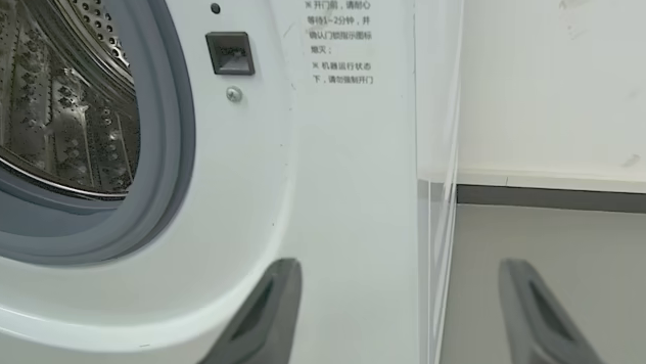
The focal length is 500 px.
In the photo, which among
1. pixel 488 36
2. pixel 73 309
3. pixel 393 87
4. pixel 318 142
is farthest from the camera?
pixel 488 36

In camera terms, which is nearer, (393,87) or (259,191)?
(393,87)

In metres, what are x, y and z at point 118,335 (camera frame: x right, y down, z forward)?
(-0.176, 0.133, 0.444)

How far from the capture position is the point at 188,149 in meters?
0.326

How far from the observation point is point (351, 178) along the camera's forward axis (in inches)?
10.99

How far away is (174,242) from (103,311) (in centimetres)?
12.5

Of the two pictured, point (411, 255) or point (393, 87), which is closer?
point (393, 87)

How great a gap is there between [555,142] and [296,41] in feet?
2.403

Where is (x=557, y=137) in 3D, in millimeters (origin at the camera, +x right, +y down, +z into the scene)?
(405, -80, 841)

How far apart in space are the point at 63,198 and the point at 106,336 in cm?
13.5

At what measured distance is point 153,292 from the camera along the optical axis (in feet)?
1.361

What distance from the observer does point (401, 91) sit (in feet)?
0.803

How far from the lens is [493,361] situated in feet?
2.103

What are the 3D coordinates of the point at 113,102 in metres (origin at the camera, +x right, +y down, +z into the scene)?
(-0.285, -0.106, 0.751)

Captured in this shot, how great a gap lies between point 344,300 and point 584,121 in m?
0.665

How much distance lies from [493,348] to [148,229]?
1.639ft

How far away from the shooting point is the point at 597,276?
74.3 cm

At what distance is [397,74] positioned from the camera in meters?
0.241

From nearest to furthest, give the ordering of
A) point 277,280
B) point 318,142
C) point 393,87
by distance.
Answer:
point 277,280, point 393,87, point 318,142

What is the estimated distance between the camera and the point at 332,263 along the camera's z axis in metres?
0.317

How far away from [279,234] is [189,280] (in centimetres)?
11.5

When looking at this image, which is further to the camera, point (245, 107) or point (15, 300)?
point (15, 300)

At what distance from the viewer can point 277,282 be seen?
100 mm
